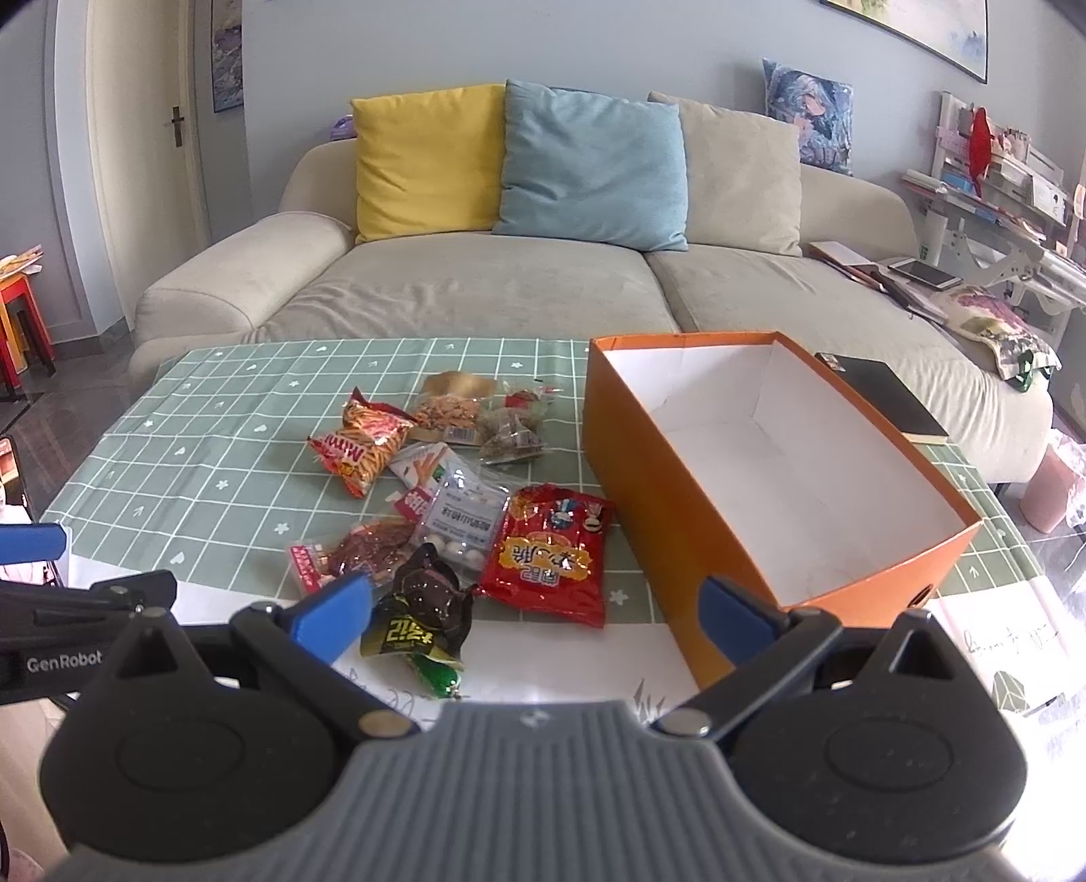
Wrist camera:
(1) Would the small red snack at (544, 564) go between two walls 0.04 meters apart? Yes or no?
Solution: No.
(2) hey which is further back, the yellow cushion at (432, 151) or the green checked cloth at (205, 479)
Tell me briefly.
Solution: It would be the yellow cushion.
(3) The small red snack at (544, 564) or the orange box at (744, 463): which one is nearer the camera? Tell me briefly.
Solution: the small red snack
